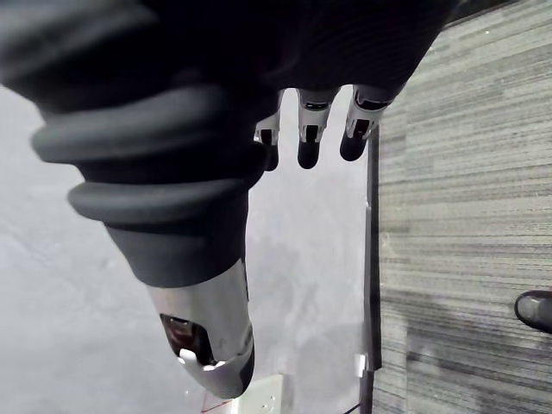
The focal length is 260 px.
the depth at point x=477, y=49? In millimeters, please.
581 mm
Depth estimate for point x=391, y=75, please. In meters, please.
0.080 m
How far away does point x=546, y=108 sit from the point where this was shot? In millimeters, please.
482 mm
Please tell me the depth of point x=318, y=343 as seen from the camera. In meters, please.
0.426 m
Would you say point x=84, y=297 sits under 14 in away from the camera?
yes
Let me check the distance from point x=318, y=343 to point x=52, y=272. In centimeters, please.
37.9 cm
